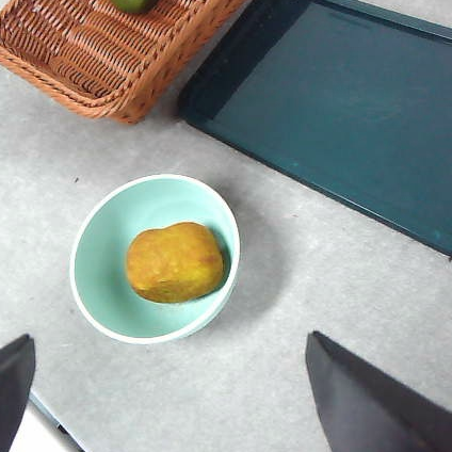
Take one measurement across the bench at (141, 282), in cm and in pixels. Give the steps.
Actual span: about 25.0 cm
Edge pixels: (62, 422), (220, 144)
Span in pixels = sqrt((220 - 62)^2 + (422 - 144)^2) = 320 px
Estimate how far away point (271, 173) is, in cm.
37.7
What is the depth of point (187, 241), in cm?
32.6
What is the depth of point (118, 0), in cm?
44.5
